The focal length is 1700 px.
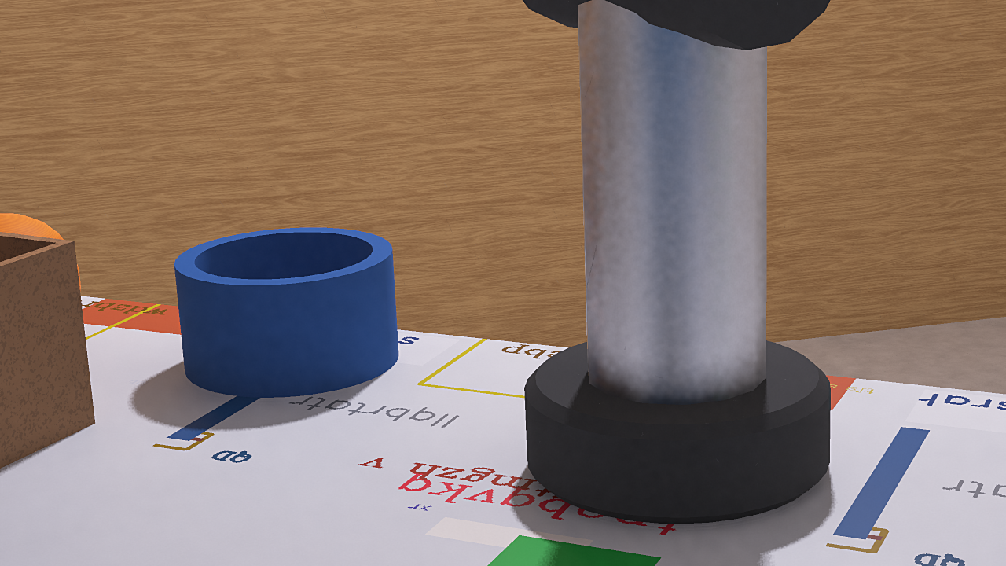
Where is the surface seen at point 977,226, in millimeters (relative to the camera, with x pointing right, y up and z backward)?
(1044, 124, -3737)

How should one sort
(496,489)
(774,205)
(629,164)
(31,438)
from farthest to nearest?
(774,205)
(31,438)
(496,489)
(629,164)

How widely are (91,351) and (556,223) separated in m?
2.78

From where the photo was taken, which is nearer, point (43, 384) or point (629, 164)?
point (629, 164)

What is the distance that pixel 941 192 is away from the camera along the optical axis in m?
3.70

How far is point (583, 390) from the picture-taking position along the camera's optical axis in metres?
0.59

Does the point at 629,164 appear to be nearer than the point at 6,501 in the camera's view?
Yes

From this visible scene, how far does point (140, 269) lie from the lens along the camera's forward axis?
3.37 metres

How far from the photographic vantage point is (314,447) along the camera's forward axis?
64.0 cm

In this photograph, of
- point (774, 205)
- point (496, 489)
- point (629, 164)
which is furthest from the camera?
point (774, 205)

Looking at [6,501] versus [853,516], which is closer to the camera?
[853,516]

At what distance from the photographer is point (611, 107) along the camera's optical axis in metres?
0.55

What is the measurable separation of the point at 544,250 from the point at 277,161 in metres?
0.59

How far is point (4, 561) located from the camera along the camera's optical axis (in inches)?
21.82

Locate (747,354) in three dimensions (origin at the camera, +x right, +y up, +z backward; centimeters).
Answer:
(8.2, -2.4, -57.4)

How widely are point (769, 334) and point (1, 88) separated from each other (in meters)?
1.68

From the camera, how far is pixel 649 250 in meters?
0.56

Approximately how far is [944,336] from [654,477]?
3.27 meters

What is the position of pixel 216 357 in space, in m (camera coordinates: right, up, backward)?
(-0.118, -0.031, -0.699)

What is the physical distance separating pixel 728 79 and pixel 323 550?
0.20 m

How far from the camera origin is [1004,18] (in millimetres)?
3619

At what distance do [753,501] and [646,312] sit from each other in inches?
2.80

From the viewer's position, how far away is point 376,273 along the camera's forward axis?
0.71m
